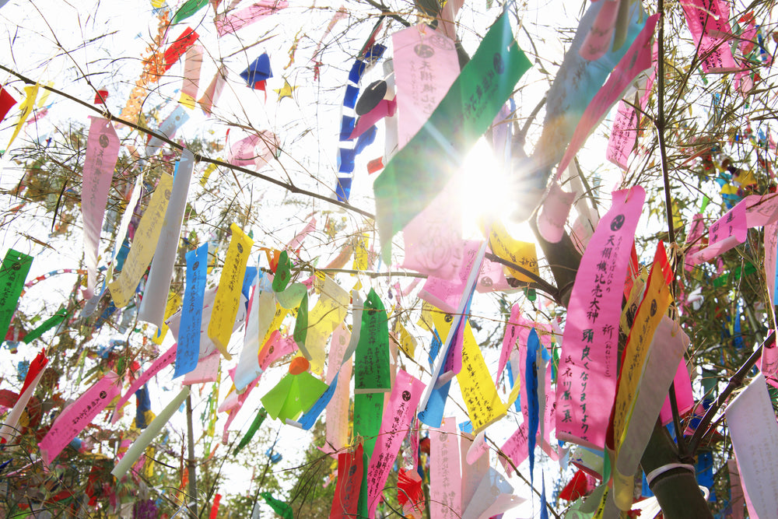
Find the true width of the sunlit paper strip at x=637, y=365. Answer in a sentence.
=> The sunlit paper strip at x=637, y=365 has a width of 5.7 cm.
Actual length of the green paper strip at x=448, y=133, please. Answer in a sentence.
=> Based on the photo, the length of the green paper strip at x=448, y=133 is estimated at 27.7 cm.
the paper streamer at x=596, y=326 how wide
Answer in a sentence.
=> In reality, the paper streamer at x=596, y=326 is 6.2 cm wide.
I'd like the distance from the camera to the paper streamer at x=596, y=326. Answer in a sentence.
=> From the viewpoint of this photo, the paper streamer at x=596, y=326 is 85.0 cm away.
